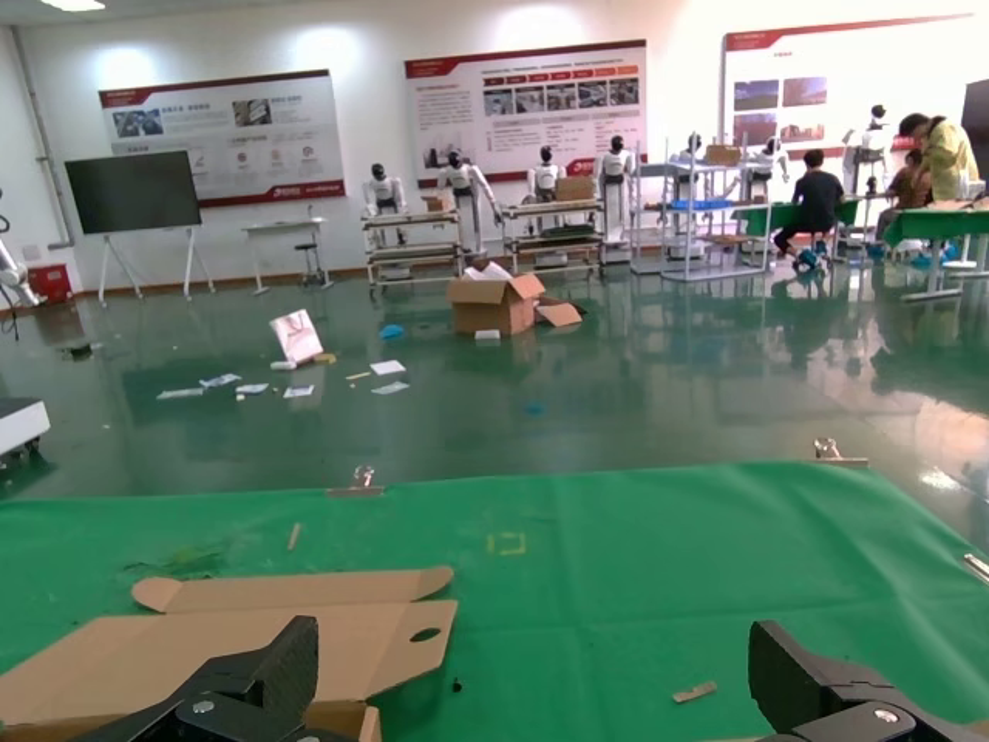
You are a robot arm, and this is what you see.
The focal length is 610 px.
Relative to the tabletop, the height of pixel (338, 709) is 3.8cm.
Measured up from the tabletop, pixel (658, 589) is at 0.0cm.
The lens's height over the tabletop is 34.2cm.
